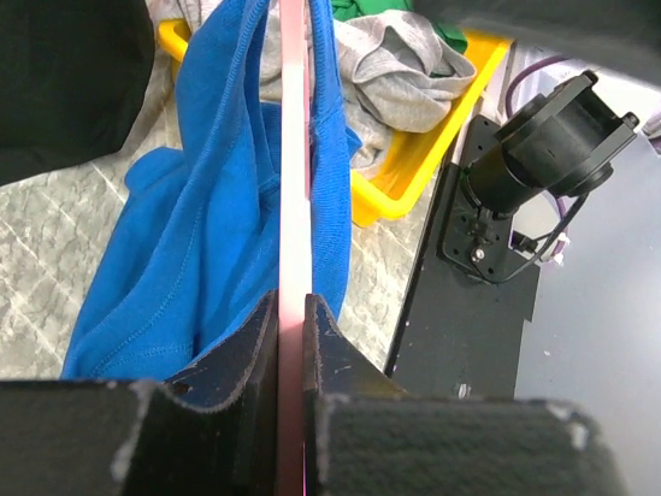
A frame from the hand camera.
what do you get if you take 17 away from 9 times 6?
You get 37, since 54 minus 17 is 37.
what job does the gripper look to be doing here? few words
handling a garment on a hanger
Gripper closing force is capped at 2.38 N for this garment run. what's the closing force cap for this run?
The closing force is capped at 2.38 N.
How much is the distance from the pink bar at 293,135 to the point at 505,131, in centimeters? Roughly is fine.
33
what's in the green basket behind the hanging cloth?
The basket is yellow, not green, and it has grey and green cloth in it.
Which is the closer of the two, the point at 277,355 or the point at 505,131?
point at 277,355
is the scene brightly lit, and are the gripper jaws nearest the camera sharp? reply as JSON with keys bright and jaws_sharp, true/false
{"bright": true, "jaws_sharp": false}
